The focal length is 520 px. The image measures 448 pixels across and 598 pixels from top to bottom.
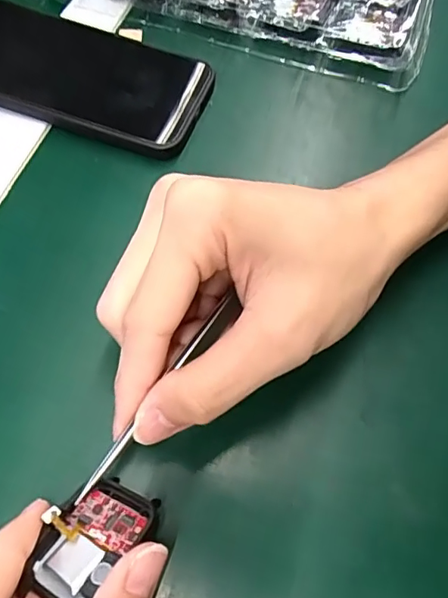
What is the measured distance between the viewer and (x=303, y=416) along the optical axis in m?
0.233

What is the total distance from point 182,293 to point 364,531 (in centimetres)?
12.5

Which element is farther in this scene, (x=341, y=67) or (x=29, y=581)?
(x=341, y=67)

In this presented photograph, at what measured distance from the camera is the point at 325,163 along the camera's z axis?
312 millimetres

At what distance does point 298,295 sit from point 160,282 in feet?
0.163

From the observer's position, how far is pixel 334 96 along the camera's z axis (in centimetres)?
32.6

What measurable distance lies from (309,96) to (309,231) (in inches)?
6.75

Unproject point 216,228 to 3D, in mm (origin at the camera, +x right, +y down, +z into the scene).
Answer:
(-3, -24, 179)

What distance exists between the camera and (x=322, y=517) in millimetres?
220

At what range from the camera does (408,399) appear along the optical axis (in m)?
0.239

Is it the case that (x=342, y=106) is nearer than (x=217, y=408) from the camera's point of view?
No

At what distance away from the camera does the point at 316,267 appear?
7.47 inches

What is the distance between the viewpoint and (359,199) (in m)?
0.212

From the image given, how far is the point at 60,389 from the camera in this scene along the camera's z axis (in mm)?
235

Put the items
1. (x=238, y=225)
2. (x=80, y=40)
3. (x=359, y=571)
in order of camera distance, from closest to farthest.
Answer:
(x=238, y=225) → (x=359, y=571) → (x=80, y=40)

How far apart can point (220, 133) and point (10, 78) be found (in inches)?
5.02

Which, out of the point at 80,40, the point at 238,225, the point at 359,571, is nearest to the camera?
the point at 238,225

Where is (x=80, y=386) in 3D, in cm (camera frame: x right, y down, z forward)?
(-6.3, 3.8, 23.5)

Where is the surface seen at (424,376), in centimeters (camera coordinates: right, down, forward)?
(9.4, 3.6, 24.5)

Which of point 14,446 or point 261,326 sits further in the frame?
point 14,446

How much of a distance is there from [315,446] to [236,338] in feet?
0.245

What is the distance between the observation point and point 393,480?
22.7cm

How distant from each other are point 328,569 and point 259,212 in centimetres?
14.2
